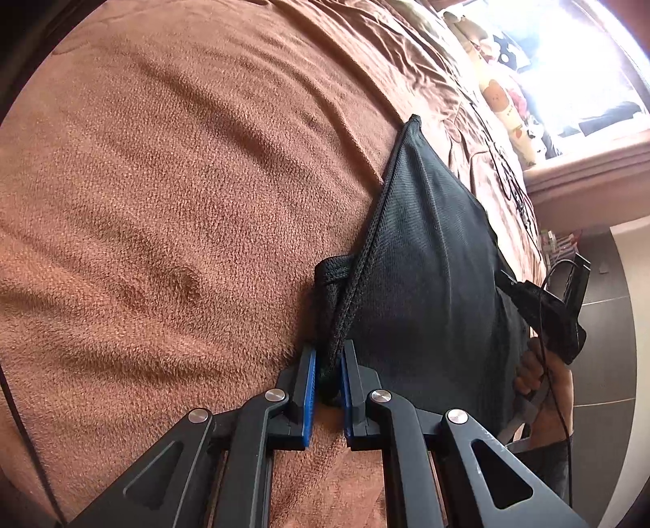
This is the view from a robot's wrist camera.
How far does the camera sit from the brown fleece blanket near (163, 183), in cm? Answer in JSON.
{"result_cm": 8.4}
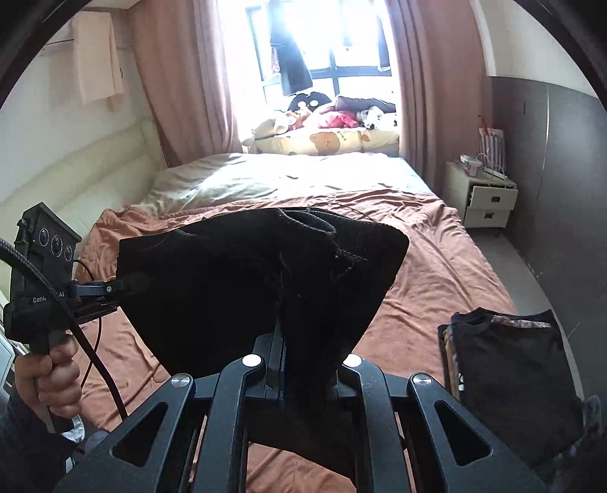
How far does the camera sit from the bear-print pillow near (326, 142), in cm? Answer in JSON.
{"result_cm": 160.3}
